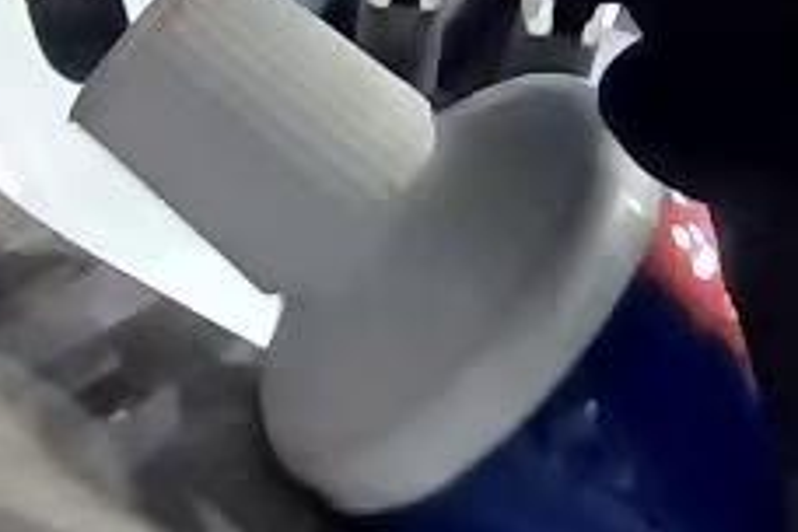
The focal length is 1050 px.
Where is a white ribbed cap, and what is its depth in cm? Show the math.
Location: (257, 124)
Edges: (189, 218), (333, 33)
Size in the image = sqrt((333 - 189)**2 + (218 - 33)**2) = 234 px
Physical size ~ 2.8 cm
Distance = focal length * physical size / size in the image = 1050 * 2.8 / 234 = 12.6 cm
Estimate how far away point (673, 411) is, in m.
0.094
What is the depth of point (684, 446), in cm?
9.4
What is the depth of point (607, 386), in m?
0.093
